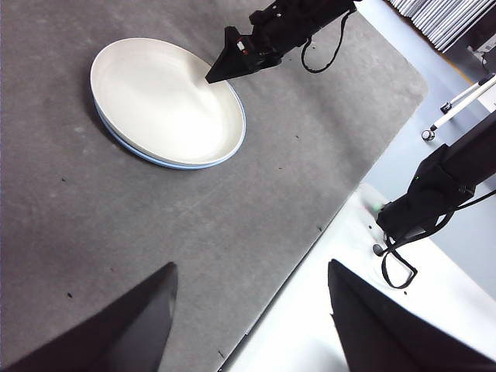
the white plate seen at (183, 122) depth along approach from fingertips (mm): 380
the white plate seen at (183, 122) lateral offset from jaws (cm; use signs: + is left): 10
